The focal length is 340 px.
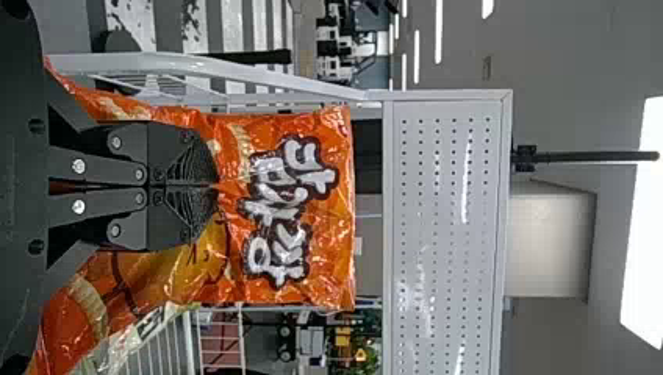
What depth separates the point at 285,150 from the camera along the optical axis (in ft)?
0.827

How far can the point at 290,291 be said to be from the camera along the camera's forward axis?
260 mm

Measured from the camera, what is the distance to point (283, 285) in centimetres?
25.8

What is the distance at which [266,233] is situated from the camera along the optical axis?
0.251 meters

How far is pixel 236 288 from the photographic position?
0.248 meters
